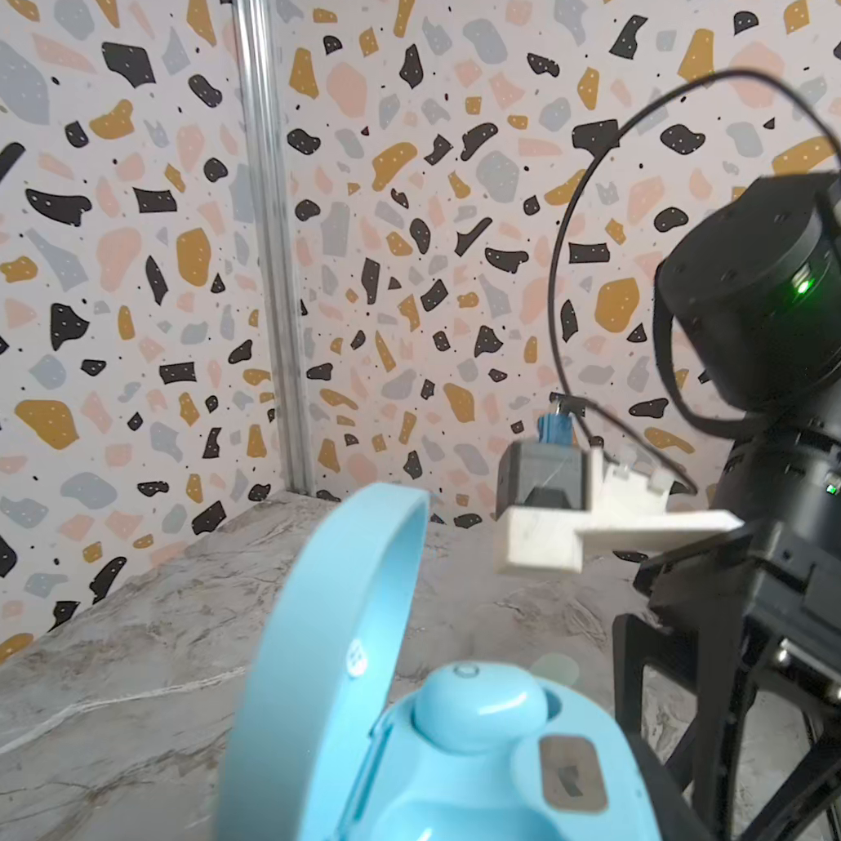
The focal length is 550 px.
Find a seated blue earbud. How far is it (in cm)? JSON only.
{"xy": [482, 707], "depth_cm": 8.1}
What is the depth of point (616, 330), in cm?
70.2
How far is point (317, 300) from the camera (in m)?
0.806
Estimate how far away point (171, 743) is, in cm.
43.7
